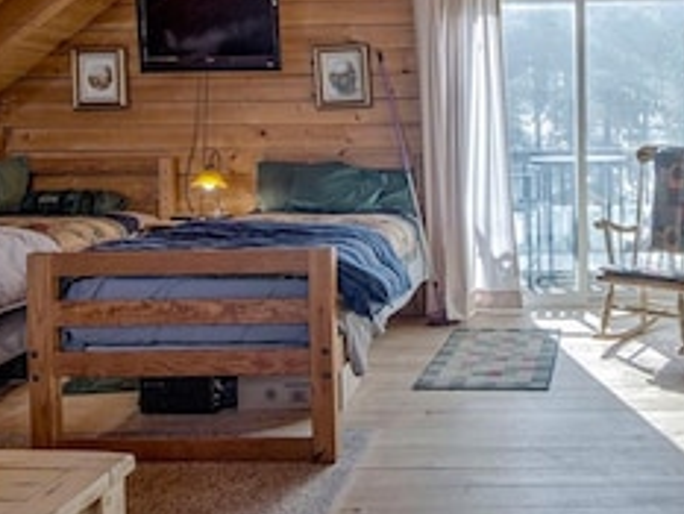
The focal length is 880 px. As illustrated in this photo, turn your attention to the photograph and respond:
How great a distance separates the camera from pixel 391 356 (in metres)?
4.63

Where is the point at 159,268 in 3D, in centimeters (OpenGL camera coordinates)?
(-59, -2, -331)

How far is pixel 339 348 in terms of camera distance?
339cm

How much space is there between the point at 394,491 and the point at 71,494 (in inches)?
45.2

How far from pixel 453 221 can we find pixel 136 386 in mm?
1961

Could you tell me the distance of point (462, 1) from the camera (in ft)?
16.2

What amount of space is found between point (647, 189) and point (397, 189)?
1.45m

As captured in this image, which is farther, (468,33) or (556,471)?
(468,33)

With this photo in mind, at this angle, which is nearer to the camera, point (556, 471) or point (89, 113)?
point (556, 471)

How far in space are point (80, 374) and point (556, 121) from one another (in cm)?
308

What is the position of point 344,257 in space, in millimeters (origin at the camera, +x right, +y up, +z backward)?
(33, 11, -3661)

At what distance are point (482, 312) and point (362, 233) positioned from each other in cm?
137

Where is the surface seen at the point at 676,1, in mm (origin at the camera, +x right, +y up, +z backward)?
(1994, 1519, -4895)

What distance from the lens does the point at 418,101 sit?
17.2ft

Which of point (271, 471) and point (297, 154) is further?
point (297, 154)

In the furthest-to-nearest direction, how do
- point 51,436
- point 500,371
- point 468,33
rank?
point 468,33, point 500,371, point 51,436

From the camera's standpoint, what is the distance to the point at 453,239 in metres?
5.15

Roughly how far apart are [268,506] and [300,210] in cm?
246

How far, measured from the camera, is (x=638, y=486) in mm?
2842

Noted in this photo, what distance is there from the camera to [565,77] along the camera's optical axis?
5170 millimetres

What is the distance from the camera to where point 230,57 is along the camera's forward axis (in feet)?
17.6

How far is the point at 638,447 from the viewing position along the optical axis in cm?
313

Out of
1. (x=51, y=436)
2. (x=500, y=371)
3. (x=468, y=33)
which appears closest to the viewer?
(x=51, y=436)
